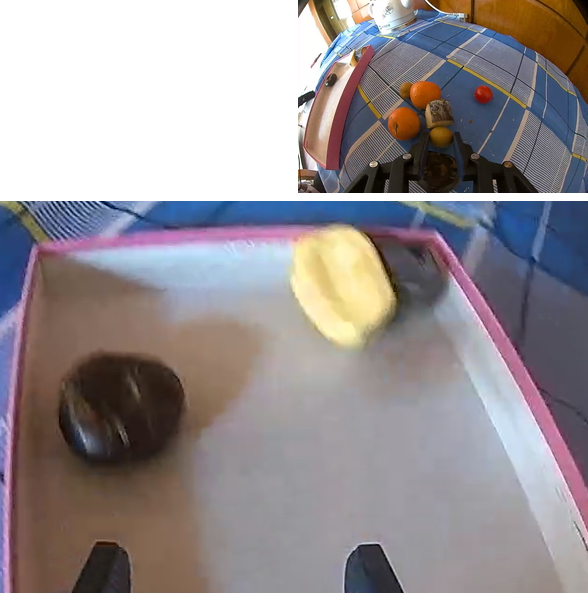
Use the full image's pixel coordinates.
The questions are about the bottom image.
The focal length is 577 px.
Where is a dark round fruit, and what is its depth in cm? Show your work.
Location: (123, 409)
Endpoints: (58, 409), (185, 409)
Span in pixels = 185 - 58 = 127 px
Physical span ≈ 4.3 cm
Distance = focal length · physical span / span in pixels = 577 · 4.3 / 127 = 19.5 cm
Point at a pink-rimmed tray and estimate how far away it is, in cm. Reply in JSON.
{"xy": [540, 409], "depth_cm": 19.9}
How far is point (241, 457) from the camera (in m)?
0.207
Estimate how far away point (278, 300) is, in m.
0.256
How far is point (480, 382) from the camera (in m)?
0.232
